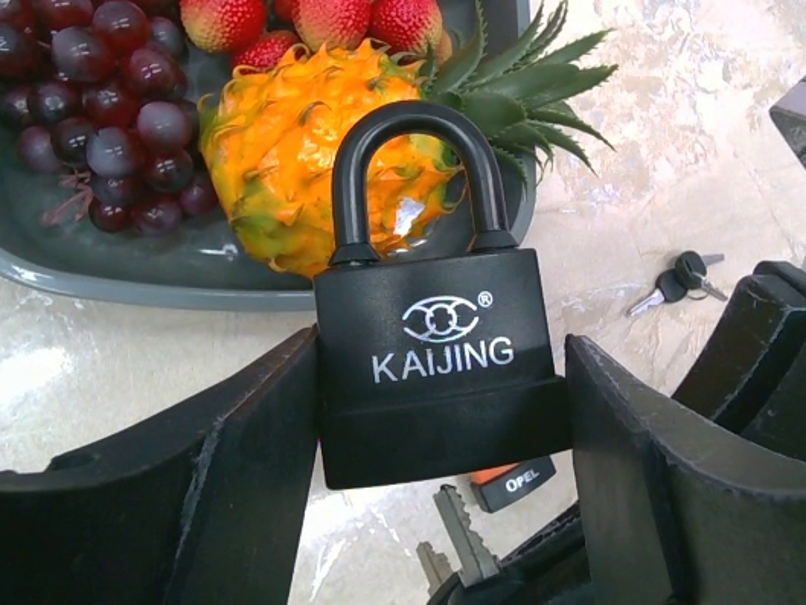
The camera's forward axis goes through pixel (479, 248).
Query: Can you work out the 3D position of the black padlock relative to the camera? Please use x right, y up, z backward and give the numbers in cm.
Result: (-0.8, -3.0, -13.0)
